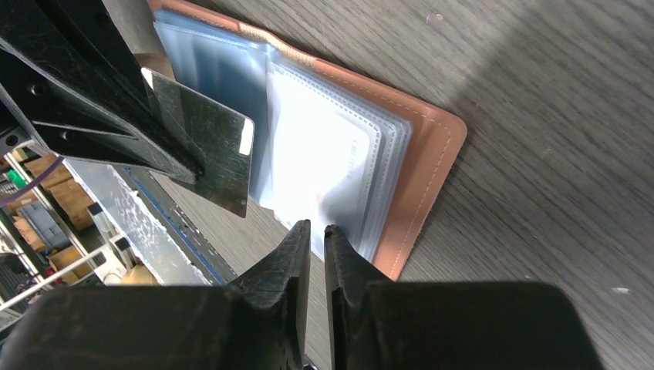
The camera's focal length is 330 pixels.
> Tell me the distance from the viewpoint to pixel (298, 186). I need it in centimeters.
15.2 centimeters.
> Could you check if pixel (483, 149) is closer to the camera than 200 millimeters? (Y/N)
Y.
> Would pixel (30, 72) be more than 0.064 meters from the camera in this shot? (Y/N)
Y.
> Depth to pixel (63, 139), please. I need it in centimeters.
17.4 centimeters.
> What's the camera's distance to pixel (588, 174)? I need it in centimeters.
8.5 centimeters.
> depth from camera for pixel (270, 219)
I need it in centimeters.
22.5 centimeters.
